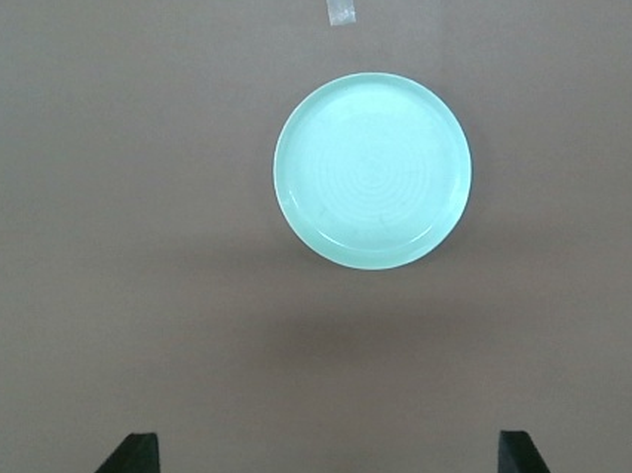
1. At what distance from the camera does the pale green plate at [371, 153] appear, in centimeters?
~54.5 centimeters
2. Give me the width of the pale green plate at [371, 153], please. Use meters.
~0.184 meters
